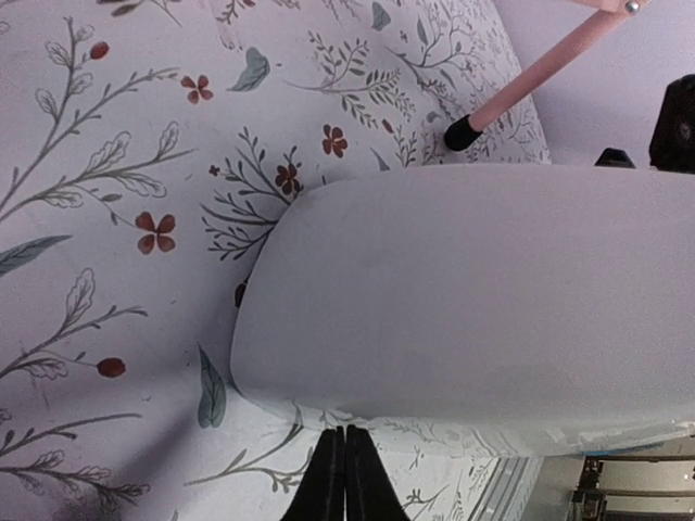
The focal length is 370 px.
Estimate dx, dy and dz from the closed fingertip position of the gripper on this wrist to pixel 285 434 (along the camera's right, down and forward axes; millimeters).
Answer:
(-22, 14, 32)

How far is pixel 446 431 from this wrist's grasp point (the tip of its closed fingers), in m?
0.03

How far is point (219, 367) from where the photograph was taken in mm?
112

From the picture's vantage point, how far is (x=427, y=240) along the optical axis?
99mm

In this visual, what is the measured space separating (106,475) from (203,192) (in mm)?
94

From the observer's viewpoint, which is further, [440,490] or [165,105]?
[440,490]

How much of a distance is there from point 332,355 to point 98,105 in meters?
0.10

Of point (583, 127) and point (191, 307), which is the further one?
point (583, 127)

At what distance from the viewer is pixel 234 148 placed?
0.13 m

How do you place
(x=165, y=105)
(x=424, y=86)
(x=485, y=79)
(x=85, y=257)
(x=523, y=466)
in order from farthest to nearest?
(x=485, y=79)
(x=523, y=466)
(x=424, y=86)
(x=165, y=105)
(x=85, y=257)

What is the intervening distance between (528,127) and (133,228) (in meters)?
0.53

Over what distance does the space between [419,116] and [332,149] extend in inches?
3.68

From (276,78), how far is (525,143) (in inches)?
15.55

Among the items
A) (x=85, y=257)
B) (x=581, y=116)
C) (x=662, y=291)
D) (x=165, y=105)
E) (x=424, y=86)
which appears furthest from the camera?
(x=581, y=116)

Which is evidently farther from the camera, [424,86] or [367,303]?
[424,86]

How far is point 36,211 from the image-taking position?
0.08m

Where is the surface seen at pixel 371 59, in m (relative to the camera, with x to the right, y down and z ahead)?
(0.016, -0.116, 0.198)

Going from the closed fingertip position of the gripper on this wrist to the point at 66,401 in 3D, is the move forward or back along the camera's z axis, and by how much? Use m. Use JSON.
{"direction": "back", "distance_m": 0.018}

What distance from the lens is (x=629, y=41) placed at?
424 mm

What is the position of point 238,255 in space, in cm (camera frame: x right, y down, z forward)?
(-3.6, 0.0, 12.3)

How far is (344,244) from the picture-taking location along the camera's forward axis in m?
0.11

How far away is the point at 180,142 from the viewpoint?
0.363 ft

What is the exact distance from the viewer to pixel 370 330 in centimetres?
9.4

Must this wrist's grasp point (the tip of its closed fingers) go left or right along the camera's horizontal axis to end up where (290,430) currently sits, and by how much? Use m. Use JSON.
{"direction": "left", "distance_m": 0.020}

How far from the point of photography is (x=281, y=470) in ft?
0.40

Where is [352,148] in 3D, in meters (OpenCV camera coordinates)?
(0.004, -0.052, 0.174)
